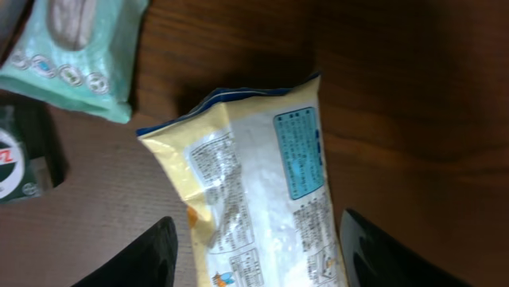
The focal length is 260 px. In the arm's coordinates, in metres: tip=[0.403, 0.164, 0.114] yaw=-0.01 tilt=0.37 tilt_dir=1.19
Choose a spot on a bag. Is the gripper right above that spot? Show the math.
Bag: at (237, 151)
Going straight down, the gripper lands at: (236, 185)
Gap right in the image ≈ 0.001 m
Gap up in the image ≈ 0.023 m
Image right, in the arm's axes = (cos(yaw), sin(yaw)) = (cos(-0.01), sin(-0.01)) = (1.000, -0.010)
Image up, in the arm's axes = (-sin(yaw), cos(yaw)) = (0.010, 1.000)
Move = gap right · image right + gap up · image up = 0.001 · (1.000, -0.010) + 0.023 · (0.010, 1.000) = (0.001, 0.023) m
Target = tip + move = (0.403, 0.164) + (0.001, 0.023) = (0.404, 0.187) m
Length of the move = √(0.001² + 0.023²) = 0.023 m
Lined up (within 0.02 m)? 0.023 ≥ 0.02, so no
